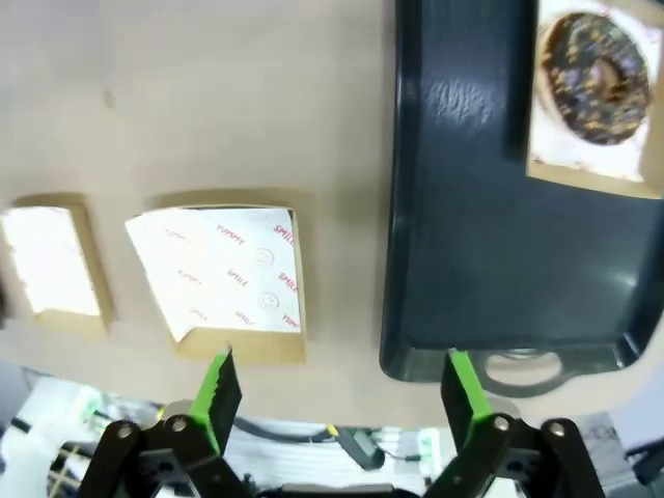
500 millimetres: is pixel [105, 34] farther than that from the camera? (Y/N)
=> N.
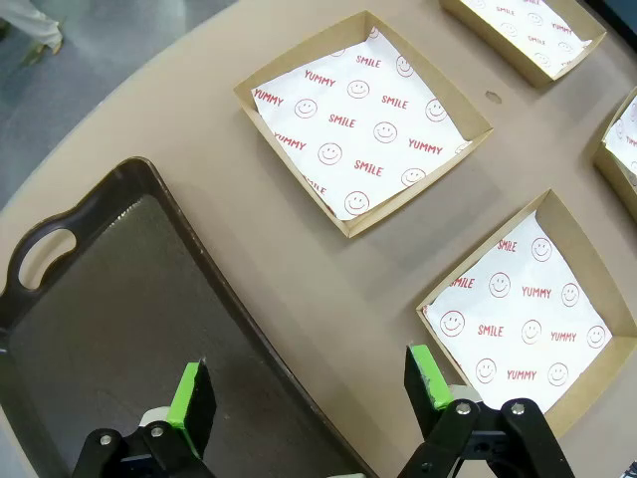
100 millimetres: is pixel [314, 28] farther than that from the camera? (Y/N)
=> Y.
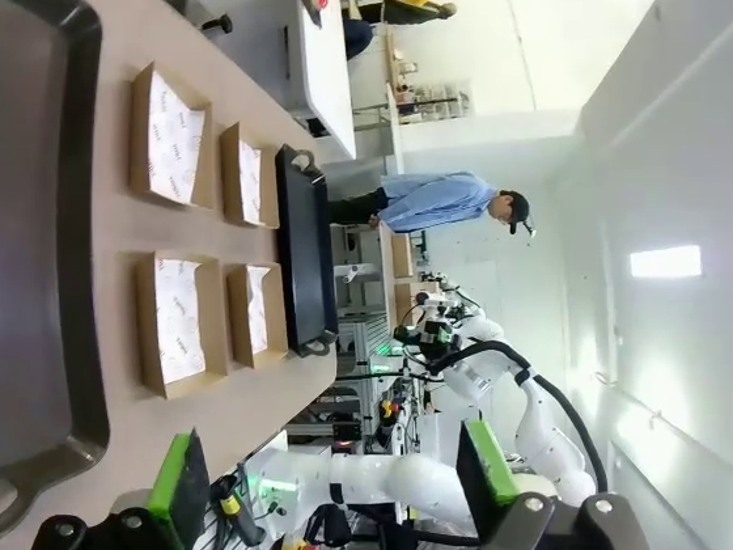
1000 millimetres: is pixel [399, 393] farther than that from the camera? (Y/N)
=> Y.
